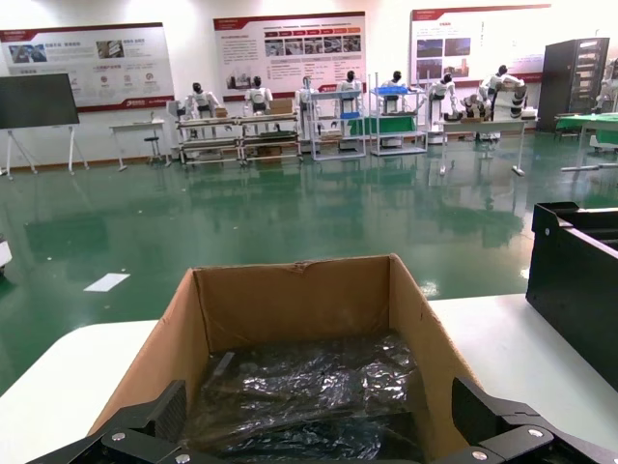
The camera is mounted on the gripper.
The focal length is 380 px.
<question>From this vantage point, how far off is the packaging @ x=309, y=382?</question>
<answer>1.4 feet</answer>
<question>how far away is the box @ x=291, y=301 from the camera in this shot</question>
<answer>1.5 feet</answer>
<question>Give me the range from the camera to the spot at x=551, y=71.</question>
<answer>21.0 feet</answer>
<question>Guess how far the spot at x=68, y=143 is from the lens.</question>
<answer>20.2 feet</answer>
